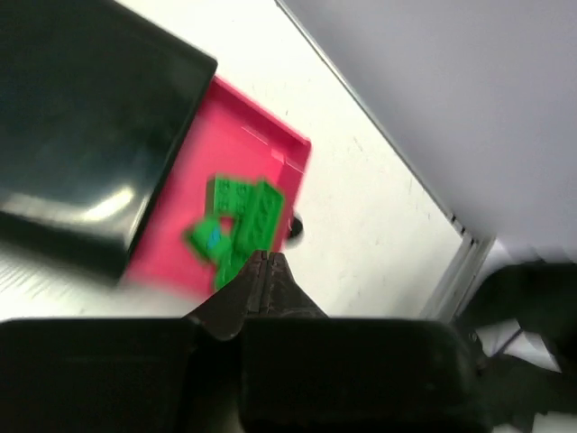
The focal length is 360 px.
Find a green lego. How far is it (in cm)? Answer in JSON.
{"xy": [227, 193], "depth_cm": 29.3}
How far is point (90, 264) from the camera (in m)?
0.211
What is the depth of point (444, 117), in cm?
56.7
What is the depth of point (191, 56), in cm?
26.1
